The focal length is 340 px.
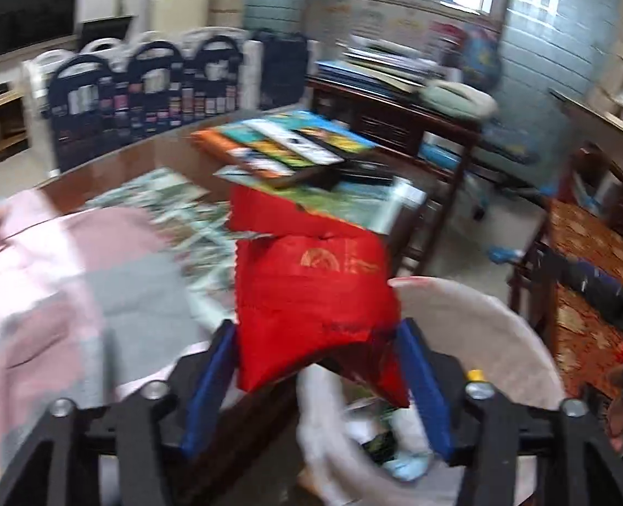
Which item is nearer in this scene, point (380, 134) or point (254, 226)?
point (254, 226)

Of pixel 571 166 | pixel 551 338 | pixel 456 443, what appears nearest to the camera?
pixel 456 443

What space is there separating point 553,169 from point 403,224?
1897 millimetres

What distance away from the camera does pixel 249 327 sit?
119mm

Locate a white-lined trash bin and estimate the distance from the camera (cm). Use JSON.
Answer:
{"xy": [485, 328], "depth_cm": 38.7}

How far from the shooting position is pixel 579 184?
1109mm

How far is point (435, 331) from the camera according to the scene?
418 mm

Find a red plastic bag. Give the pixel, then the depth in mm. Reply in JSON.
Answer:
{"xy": [309, 306], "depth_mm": 115}

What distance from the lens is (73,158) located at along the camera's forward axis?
1176 mm

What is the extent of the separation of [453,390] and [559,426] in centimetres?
3.5

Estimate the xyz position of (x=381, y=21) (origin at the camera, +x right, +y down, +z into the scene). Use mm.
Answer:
(716, -2396, 2850)

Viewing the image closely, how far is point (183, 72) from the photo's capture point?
1412mm

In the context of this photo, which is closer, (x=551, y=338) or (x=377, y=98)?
(x=551, y=338)

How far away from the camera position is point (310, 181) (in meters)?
0.568

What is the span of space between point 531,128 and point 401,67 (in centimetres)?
143.6

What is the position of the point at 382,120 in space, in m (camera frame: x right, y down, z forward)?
(0.202, -0.376, 0.892)

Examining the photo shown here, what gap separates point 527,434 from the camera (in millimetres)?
67

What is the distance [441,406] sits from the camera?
0.081 meters

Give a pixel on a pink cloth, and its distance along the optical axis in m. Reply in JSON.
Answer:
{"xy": [29, 300], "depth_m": 0.279}

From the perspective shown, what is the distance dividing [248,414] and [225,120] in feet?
2.277
